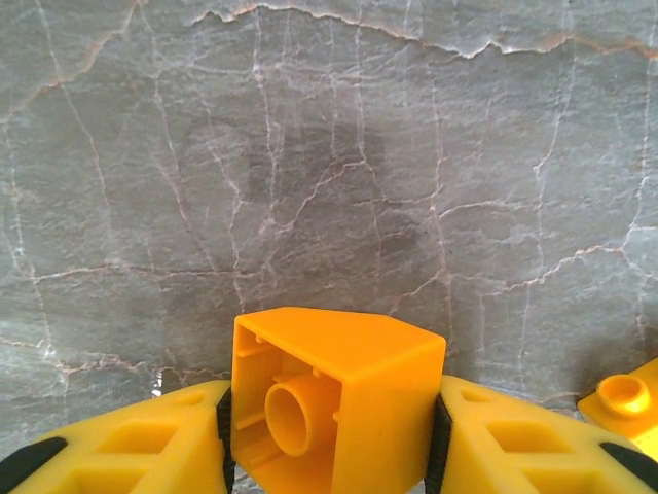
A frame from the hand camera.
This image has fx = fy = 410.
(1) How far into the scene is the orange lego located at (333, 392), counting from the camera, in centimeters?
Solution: Looks like 7.4 cm.
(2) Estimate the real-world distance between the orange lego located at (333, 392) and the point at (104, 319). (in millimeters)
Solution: Straight line: 54 mm.
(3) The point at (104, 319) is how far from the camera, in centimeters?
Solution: Around 8.9 cm.
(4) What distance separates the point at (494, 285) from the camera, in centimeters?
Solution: Somewhere near 9.0 cm.
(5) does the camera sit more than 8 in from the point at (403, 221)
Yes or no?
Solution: No
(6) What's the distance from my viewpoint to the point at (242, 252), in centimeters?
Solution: Maybe 8.8 cm.
